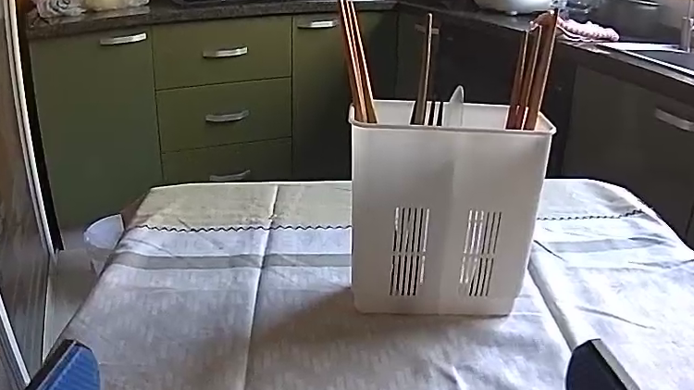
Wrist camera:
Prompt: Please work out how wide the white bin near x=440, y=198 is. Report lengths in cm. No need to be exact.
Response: 13cm.

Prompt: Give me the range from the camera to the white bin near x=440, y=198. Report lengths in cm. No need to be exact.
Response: 40cm.

